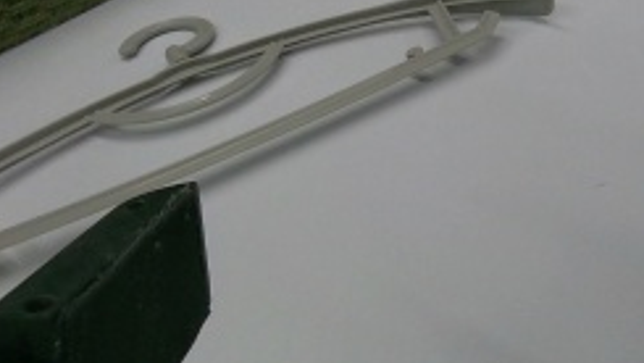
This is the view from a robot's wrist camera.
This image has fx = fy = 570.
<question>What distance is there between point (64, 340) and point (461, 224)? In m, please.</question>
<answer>0.190</answer>
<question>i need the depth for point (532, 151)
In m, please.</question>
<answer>0.256</answer>
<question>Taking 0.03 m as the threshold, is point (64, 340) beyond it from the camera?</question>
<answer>Yep</answer>
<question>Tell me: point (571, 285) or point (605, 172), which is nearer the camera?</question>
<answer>point (571, 285)</answer>
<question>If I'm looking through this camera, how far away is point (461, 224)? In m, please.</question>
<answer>0.235</answer>
